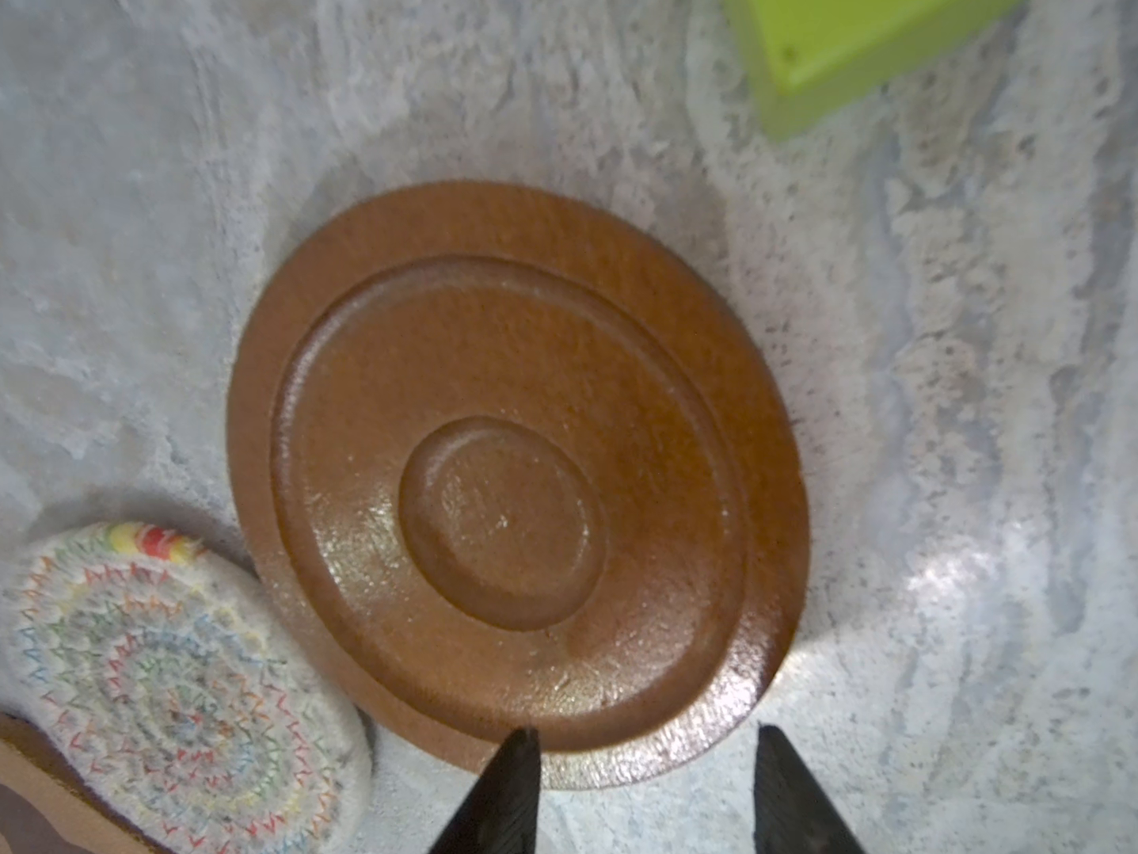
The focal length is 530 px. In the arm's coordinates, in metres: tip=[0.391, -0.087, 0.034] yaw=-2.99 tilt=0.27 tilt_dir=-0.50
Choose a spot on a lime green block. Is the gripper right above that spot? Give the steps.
Lime green block: at (873, 17)
Spot straight below the gripper: (653, 709)
Error right in the image ≈ 0.024 m
Error up in the image ≈ 0.097 m
Image right, in the arm's axes = (cos(yaw), sin(yaw)) = (cos(-2.99), sin(-2.99)) = (-0.989, -0.151)
Image up, in the arm's axes = (-sin(yaw), cos(yaw)) = (0.151, -0.989)
Move = error right * image right + error up * image up = 0.024 * (-0.989, -0.151) + 0.097 * (0.151, -0.989) = (-0.009, -0.100) m
Goal = tip + move = (0.391, -0.087) + (-0.009, -0.100) = (0.382, -0.187) m
Length of the move = sqrt((-0.009)^2 + (-0.100)^2) = 0.100 m
Lined up (within 0.02 m)? 0.100 >= 0.02, so no
